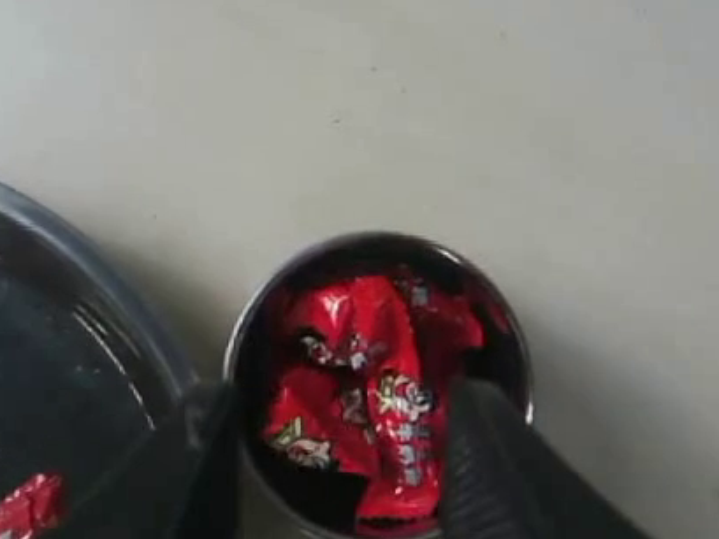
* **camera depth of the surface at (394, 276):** 19.8 centimeters.
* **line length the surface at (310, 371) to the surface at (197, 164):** 9.7 centimeters.
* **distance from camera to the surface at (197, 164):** 26.4 centimeters.
